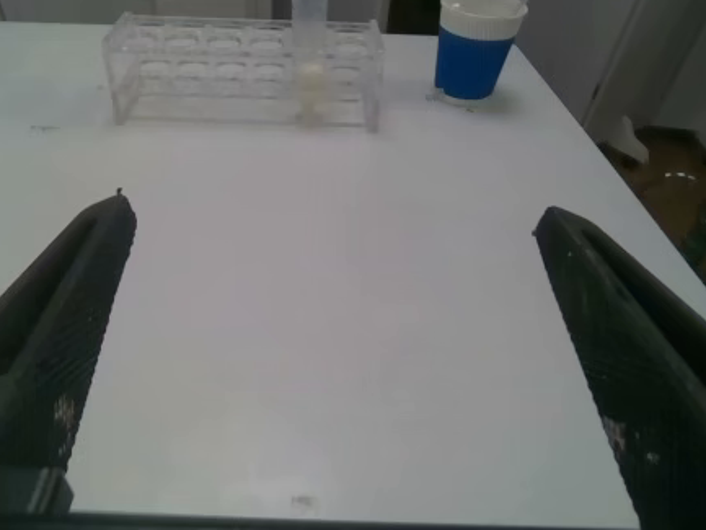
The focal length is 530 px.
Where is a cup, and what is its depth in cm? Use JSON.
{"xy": [481, 13], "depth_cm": 50.5}
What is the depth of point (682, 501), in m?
0.073
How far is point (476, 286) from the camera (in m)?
0.337
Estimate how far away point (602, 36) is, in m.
1.463
